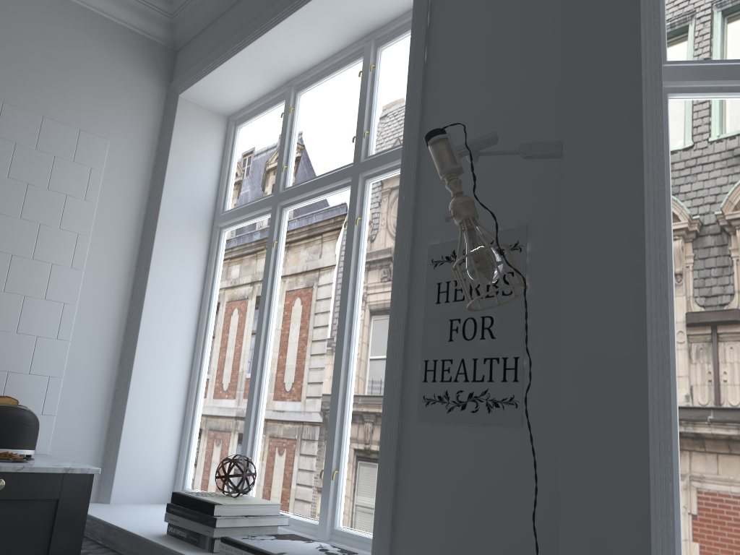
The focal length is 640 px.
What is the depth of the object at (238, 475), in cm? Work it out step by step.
Edges: (235, 454), (235, 497)
True span ≈ 15.5 cm
Span in the image = 497 - 454 = 43 px
Depth = focal length * true span / span in the image = 640 * 15.5 / 43 = 230.7 cm
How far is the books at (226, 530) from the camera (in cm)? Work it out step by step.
Edges: (164, 521), (288, 525)
True span ≈ 42.9 cm
Span in the image = sqrt((288 - 164)^2 + (525 - 521)^2) = 124 px
Depth = focal length * true span / span in the image = 640 * 42.9 / 124 = 221.4 cm
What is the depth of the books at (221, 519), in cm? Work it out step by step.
Edges: (166, 512), (287, 525)
True span ≈ 42.6 cm
Span in the image = sqrt((287 - 166)^2 + (525 - 512)^2) = 122 px
Depth = focal length * true span / span in the image = 640 * 42.6 / 122 = 223.5 cm
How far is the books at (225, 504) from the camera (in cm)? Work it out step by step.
Edges: (171, 500), (280, 509)
True span ≈ 38.4 cm
Span in the image = sqrt((280 - 171)^2 + (509 - 500)^2) = 109 px
Depth = focal length * true span / span in the image = 640 * 38.4 / 109 = 225.5 cm
